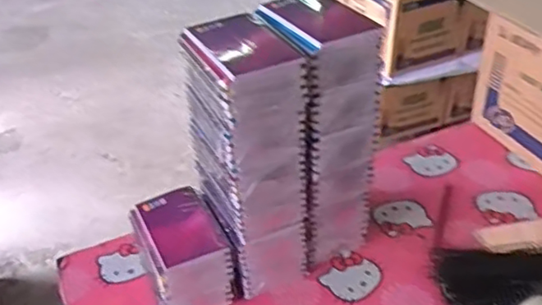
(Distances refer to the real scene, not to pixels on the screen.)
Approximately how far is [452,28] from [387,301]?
1.766m

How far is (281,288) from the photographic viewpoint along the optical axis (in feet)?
2.601

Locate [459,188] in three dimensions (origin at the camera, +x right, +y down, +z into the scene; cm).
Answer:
(29.6, 5.7, 95.9)

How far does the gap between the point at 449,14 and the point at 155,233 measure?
6.050 feet

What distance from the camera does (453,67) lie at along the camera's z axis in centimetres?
242.5

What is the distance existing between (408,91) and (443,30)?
264mm

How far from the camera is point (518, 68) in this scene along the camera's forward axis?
0.979 meters

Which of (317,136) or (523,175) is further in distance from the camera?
(523,175)

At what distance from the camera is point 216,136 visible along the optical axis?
0.629 m

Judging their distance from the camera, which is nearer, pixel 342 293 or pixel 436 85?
pixel 342 293

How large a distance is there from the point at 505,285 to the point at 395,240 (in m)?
0.160

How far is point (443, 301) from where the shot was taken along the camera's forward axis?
0.771 meters

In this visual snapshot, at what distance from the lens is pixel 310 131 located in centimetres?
67.4

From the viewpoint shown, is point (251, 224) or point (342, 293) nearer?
point (251, 224)

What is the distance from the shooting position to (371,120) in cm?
71.0

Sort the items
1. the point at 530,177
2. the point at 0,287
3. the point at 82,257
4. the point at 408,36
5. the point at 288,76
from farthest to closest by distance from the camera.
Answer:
the point at 408,36 → the point at 0,287 → the point at 530,177 → the point at 82,257 → the point at 288,76

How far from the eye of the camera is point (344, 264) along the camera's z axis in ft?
2.741

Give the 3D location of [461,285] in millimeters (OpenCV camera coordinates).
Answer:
(244, 171, 778)

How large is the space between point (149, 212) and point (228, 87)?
27.2 cm

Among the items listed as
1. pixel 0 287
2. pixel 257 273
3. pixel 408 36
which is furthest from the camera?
pixel 408 36

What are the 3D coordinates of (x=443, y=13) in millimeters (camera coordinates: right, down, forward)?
(638, -514, 2264)

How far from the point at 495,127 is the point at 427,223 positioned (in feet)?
0.885

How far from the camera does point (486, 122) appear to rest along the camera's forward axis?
107.2cm
